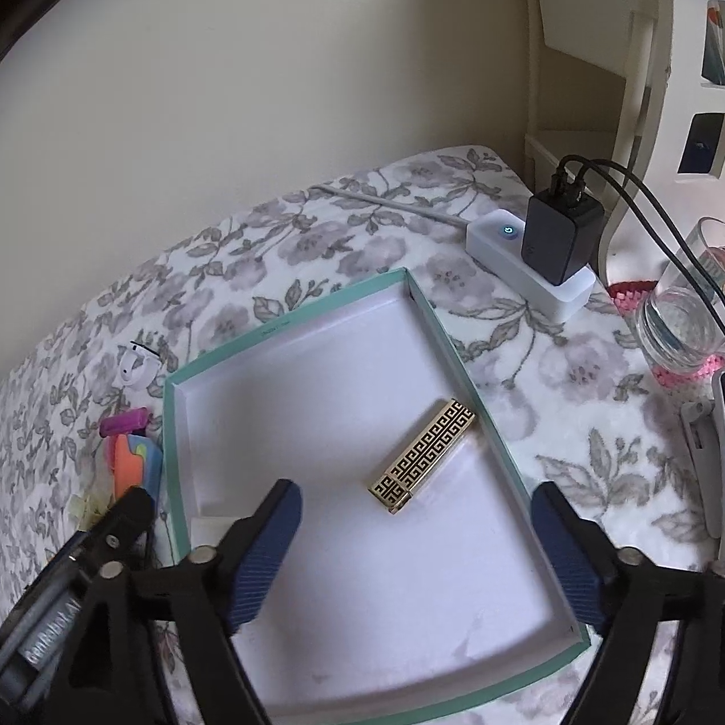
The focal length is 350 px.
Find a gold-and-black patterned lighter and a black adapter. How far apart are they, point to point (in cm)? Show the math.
Gold-and-black patterned lighter: pixel (423, 454), depth ≈ 21.0 cm
Black adapter: pixel (560, 230), depth ≈ 19.7 cm
Offset across the image ≈ 16.8 cm
Depth offset = 21.0 - 19.7 = 1.3 cm
Distance = √(offset across the image² + depth offset²) = √(16.8² + 1.3²) = 16.9 cm
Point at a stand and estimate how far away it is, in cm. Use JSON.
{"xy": [705, 471], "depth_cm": 19.1}
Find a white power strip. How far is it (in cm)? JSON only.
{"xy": [523, 272], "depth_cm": 25.4}
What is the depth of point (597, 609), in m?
0.059
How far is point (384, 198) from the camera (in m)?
0.358
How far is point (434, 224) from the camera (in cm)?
32.7
